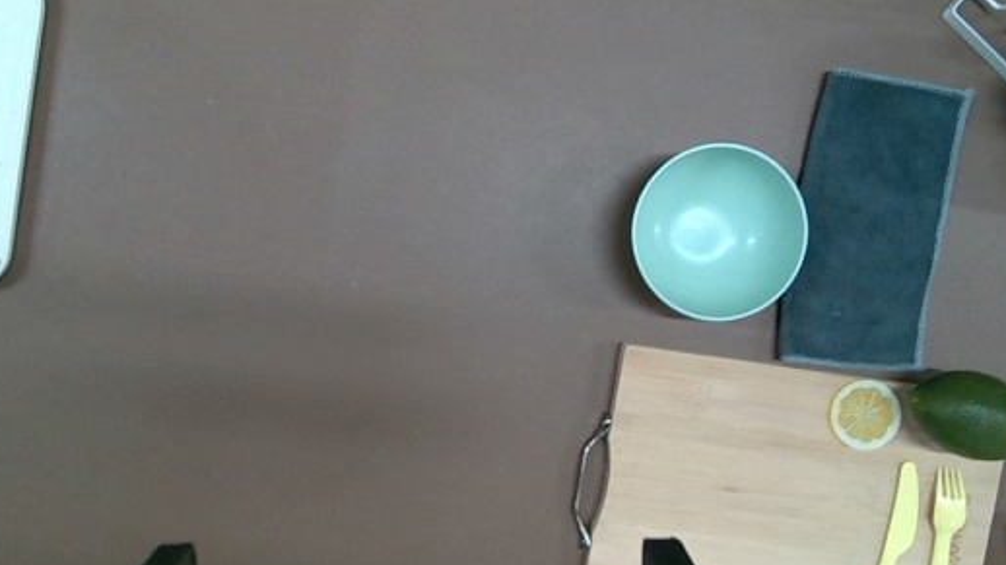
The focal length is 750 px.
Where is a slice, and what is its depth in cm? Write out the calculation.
Pixel: (867, 412)
Edge pixels: (830, 414), (900, 414)
Size in the image = 900 − 830 = 70 px
Real size ≈ 5.8 cm
Distance = focal length × real size ÷ size in the image = 750 × 5.8 ÷ 70 = 62.1 cm
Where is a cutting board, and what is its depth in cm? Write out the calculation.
Pixel: (729, 461)
Edge pixels: (606, 482), (987, 537)
Size in the image = √((987 − 606)² + (537 − 482)²) = 385 px
Real size ≈ 32.5 cm
Distance = focal length × real size ÷ size in the image = 750 × 32.5 ÷ 385 = 63.3 cm
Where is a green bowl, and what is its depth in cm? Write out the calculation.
Pixel: (721, 222)
Edge pixels: (719, 144), (719, 319)
Size in the image = 319 − 144 = 175 px
Real size ≈ 13.4 cm
Distance = focal length × real size ÷ size in the image = 750 × 13.4 ÷ 175 = 57.4 cm
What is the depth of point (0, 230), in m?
0.604
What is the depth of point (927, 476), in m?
0.619
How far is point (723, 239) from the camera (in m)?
0.602
